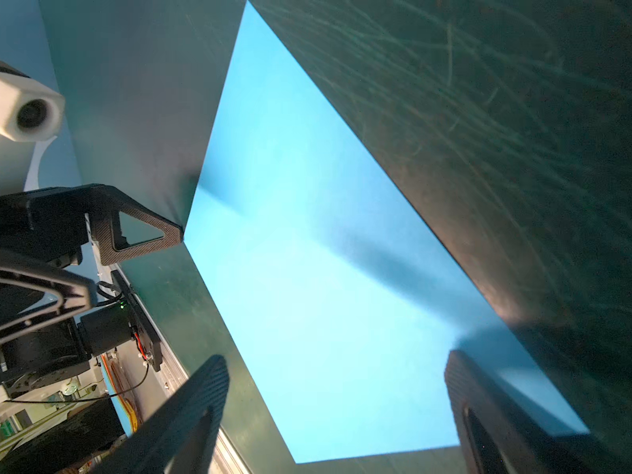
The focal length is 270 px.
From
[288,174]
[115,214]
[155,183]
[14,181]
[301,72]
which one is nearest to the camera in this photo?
[301,72]

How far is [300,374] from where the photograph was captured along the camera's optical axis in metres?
0.168

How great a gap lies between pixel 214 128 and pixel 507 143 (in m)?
0.156

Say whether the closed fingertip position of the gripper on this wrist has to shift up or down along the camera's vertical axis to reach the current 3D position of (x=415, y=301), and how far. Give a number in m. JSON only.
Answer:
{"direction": "up", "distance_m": 0.024}

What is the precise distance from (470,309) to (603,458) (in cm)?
4.8

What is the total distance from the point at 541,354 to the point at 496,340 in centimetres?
1.1

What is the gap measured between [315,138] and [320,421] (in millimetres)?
153

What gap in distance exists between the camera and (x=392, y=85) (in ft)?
0.283

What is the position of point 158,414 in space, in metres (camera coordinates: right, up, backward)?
(-0.044, -0.047, -0.080)

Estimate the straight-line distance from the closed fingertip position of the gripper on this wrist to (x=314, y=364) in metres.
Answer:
0.063

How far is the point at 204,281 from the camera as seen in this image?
0.238 m

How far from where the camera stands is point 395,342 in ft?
0.367

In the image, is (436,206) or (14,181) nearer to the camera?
(436,206)

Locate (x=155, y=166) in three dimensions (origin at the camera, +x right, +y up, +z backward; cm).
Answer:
(-15.0, 6.2, -25.5)

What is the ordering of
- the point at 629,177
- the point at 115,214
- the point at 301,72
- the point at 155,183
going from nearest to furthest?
the point at 629,177, the point at 301,72, the point at 115,214, the point at 155,183

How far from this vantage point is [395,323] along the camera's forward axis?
0.109m

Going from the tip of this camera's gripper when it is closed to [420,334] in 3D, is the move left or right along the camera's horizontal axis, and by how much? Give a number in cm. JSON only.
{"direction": "right", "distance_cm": 3.5}

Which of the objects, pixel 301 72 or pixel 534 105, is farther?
pixel 301 72

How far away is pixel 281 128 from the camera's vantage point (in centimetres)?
12.7

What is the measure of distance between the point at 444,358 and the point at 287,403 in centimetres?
13.0

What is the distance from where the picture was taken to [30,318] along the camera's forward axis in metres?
0.154

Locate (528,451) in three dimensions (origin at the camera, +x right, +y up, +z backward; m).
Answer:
(0.050, -0.047, -0.061)

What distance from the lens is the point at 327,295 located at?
0.133 m

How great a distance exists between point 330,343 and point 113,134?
353 mm

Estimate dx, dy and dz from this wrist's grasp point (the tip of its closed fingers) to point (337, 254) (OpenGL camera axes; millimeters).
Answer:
(4, 39, -25)

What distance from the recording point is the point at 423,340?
0.102 m
